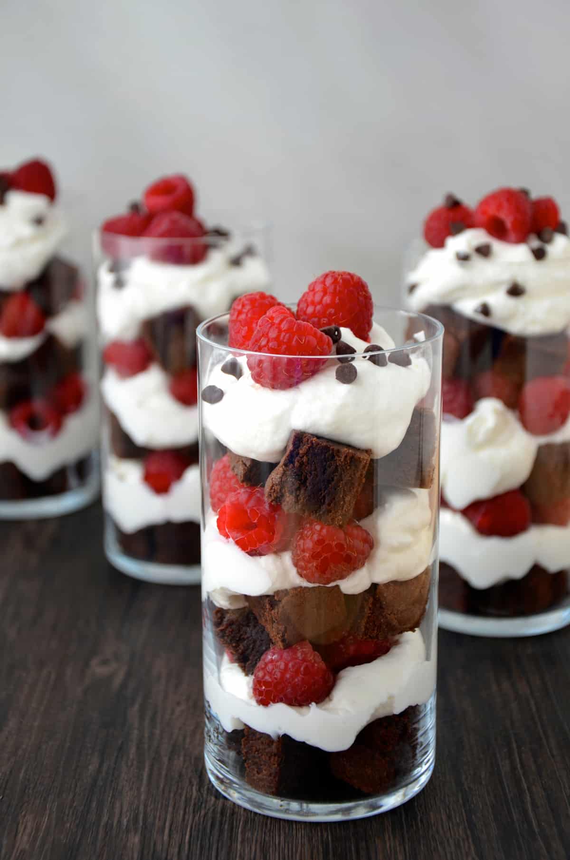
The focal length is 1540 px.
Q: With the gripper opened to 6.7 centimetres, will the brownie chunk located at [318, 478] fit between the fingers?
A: yes
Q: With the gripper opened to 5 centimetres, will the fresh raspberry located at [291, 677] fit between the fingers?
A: yes
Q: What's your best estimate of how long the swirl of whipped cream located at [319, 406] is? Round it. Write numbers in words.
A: seven centimetres
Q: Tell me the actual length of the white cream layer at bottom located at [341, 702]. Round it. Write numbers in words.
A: seven centimetres
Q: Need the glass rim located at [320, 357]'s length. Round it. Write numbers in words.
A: eight centimetres
